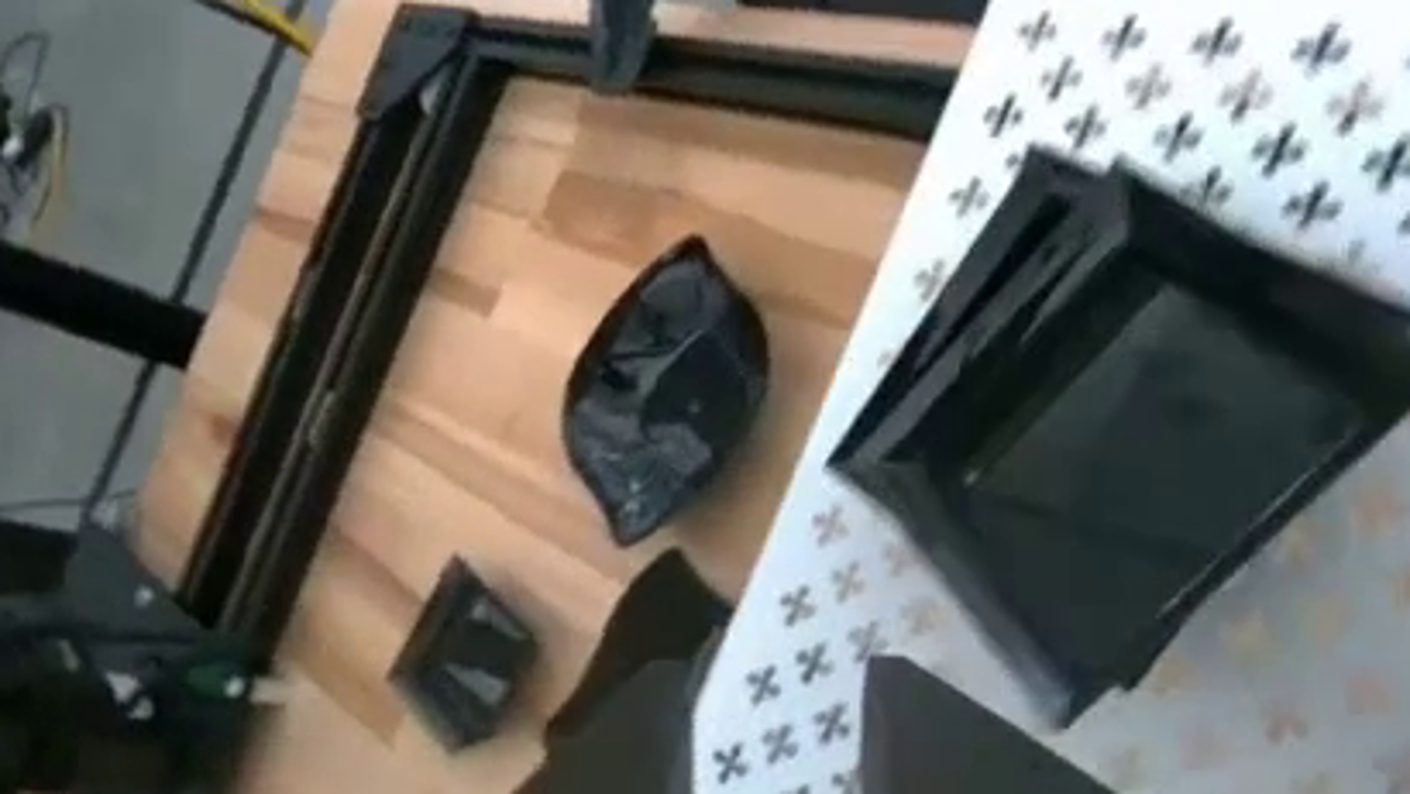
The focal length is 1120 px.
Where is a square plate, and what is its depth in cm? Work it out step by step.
Location: (1150, 410)
Opposite edges: (932, 568), (1260, 244)
Size in pixels = √((1260 - 932)² + (568 - 244)²) = 461 px
Actual size ≈ 6.4 cm
Depth = focal length · actual size / size in pixels = 1120 · 6.4 / 461 = 15.5 cm
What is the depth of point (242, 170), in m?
2.433
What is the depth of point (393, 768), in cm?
46.8
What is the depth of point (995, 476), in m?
0.172
